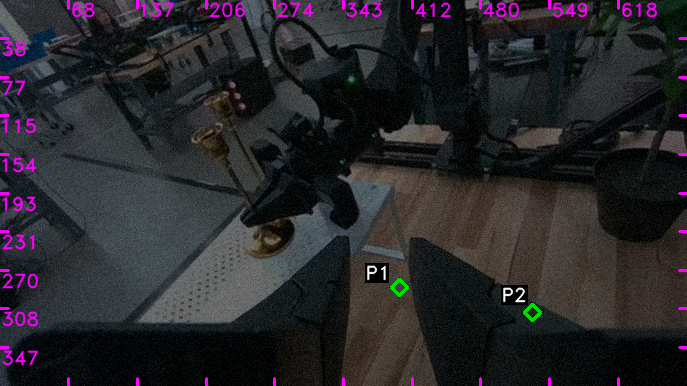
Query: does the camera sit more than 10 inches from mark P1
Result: yep
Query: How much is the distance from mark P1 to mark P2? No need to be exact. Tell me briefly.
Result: The distance from mark P1 to mark P2 is 21 inches.
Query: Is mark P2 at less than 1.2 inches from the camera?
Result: nope
